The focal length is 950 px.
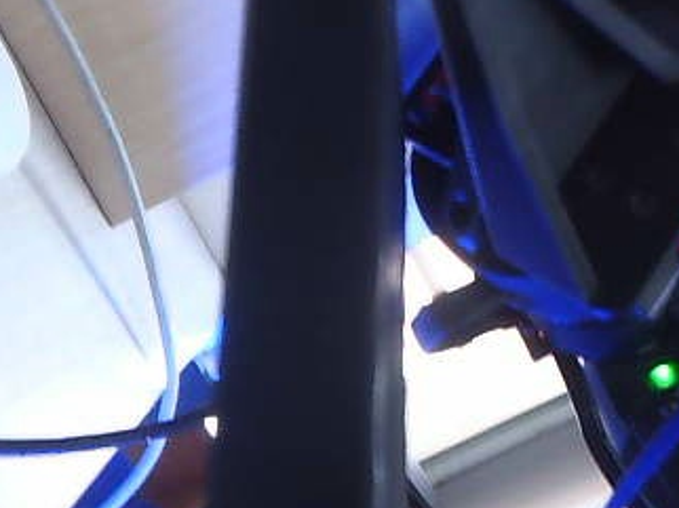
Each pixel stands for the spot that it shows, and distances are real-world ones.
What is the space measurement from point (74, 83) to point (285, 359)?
504mm

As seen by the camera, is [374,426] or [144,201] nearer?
[374,426]

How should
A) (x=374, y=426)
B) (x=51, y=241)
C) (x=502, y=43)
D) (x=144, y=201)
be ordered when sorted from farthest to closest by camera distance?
(x=144, y=201), (x=51, y=241), (x=502, y=43), (x=374, y=426)

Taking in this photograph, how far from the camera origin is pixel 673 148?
0.587 feet

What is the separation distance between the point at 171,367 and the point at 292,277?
476 mm

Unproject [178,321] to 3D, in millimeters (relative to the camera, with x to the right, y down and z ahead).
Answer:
(-97, 40, 593)

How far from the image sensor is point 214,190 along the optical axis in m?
0.715

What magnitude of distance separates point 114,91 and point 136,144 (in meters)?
0.032

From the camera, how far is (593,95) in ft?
0.570

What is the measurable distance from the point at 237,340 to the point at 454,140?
0.485 feet

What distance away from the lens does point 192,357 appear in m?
0.640

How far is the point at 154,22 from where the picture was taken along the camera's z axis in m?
0.548

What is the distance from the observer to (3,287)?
43.5cm

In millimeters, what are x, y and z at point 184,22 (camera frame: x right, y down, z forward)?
(-89, -133, 549)

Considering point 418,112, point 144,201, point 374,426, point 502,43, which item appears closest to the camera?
point 374,426

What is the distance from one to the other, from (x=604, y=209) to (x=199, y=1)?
1.350ft

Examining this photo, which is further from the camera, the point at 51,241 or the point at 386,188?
the point at 51,241

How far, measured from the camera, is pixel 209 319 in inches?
25.38

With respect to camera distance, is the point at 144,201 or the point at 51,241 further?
the point at 144,201

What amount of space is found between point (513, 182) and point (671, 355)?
0.143m

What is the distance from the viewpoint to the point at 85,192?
1.813ft

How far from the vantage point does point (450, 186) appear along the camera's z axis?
0.224 metres

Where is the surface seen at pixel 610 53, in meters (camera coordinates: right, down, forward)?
(0.049, -0.036, 0.169)
